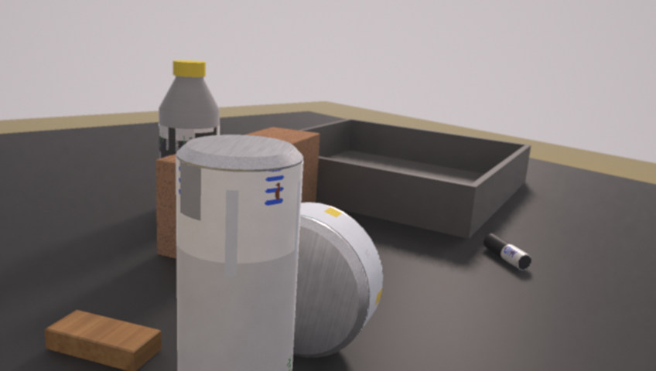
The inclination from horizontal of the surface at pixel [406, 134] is 90°.
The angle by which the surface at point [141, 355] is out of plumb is 0°.
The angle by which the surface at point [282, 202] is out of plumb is 0°.
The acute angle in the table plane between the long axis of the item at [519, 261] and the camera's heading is 19°.
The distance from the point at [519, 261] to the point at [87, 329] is 330 millimeters.
